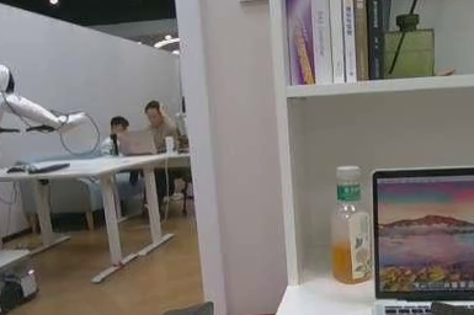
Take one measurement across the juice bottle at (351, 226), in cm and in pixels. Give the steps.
Real span ~ 20.4 cm
Opposite edges: (351, 166), (351, 283)
Span in pixels = 283 - 166 = 117 px
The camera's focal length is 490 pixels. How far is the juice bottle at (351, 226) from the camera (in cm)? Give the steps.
Depth = focal length * real span / span in pixels = 490 * 20.4 / 117 = 85.4 cm
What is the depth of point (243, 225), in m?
1.11
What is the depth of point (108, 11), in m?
5.87
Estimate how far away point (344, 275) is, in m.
0.85
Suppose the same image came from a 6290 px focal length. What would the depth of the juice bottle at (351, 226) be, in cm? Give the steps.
Depth = focal length * real span / span in pixels = 6290 * 20.4 / 117 = 1096.7 cm
